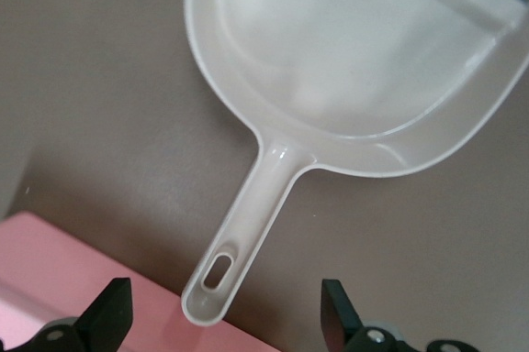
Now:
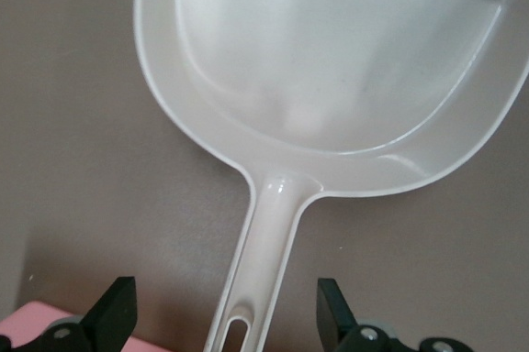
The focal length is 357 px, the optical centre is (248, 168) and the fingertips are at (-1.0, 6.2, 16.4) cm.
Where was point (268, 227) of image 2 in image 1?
[265, 185]
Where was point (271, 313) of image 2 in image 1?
[254, 256]
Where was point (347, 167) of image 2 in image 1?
[340, 147]
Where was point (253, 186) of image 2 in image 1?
[262, 148]
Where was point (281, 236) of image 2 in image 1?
[274, 194]
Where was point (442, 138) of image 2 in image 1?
[424, 139]
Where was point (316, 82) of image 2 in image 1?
[328, 68]
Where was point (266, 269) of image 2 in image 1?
[256, 220]
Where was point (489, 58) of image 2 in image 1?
[475, 80]
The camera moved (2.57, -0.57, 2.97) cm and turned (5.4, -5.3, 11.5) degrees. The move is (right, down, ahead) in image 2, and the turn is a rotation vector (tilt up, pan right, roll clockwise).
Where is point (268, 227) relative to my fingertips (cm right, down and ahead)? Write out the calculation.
Match in image 1: (265, 185)
Lens distortion: small
Corrected for the turn = (265, 185) rotated by (-5.4, 5.3, -11.5) degrees = (305, 212)
Shift in x = 305 - 268 = 37 px
Pixels from centre = 305 - 248 = 57 px
Depth = (focal length · move right - pixels from centre · move ahead) / shift = (357 · 2.57 - 57 · 2.97) / 37 = (917.49 - 169.29) / 37 = 748.2 / 37 = 20.2 cm
Right of the camera = (x - centre x) · depth / focal length = (268 - 248) · 20.2 / 357 = 1.1 cm
Down from the camera = (y - centre y) · depth / focal length = (227 - 168) · 20.2 / 357 = 3.3 cm
Offset = (right, down, depth) - fingertips = (1.1, 3.3, 20.2) - (-1.0, 6.2, 16.4) = (2.1, -2.9, 3.8) cm
Between the fingers? no
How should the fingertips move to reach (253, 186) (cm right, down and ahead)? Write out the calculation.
Match in image 1: (262, 148)
Lens distortion: small
Corrected for the turn = (262, 148) rotated by (-5.4, 5.3, -11.5) degrees = (294, 176)
Shift in x = 294 - 253 = 41 px
Pixels from centre = 294 - 248 = 46 px
Depth = (focal length · move right - pixels from centre · move ahead) / shift = (357 · 2.57 - 46 · 2.97) / 41 = (917.49 - 136.62) / 41 = 780.87 / 41 = 19.0 cm
Right of the camera = (x - centre x) · depth / focal length = (253 - 248) · 19.0 / 357 = 0.3 cm
Down from the camera = (y - centre y) · depth / focal length = (186 - 168) · 19.0 / 357 = 1.0 cm
Offset = (right, down, depth) - fingertips = (0.3, 1.0, 19.0) - (-1.0, 6.2, 16.4) = (1.3, -5.2, 2.6) cm
Between the fingers? no
